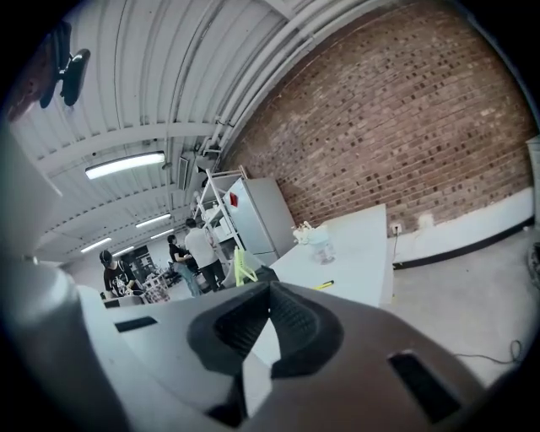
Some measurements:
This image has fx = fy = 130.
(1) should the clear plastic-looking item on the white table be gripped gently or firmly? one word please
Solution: gently
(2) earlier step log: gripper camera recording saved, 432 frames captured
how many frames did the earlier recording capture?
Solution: the earlier recording captured 432 frames.
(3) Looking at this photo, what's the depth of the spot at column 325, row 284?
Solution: approximately 1.3 ft
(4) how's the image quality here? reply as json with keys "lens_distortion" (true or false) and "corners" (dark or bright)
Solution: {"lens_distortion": true, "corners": "dark"}
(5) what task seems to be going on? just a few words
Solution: gripper work near a white table
